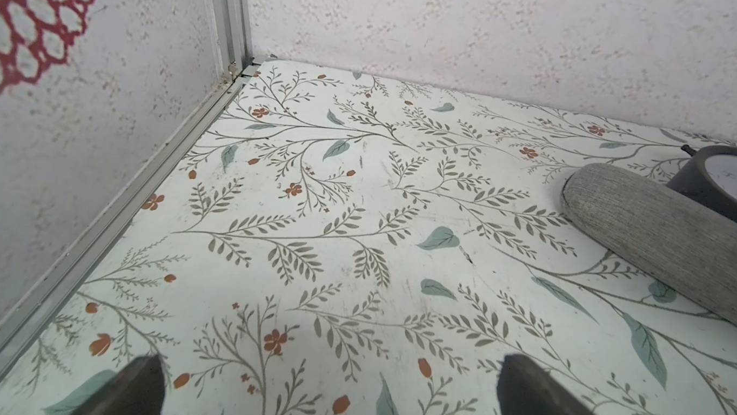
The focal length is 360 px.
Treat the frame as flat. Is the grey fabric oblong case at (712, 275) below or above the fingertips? Above.
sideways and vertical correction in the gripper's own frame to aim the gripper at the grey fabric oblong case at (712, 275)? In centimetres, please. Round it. Right by 23 cm / down by 7 cm.
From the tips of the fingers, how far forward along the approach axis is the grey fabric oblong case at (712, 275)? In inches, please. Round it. 4 in.
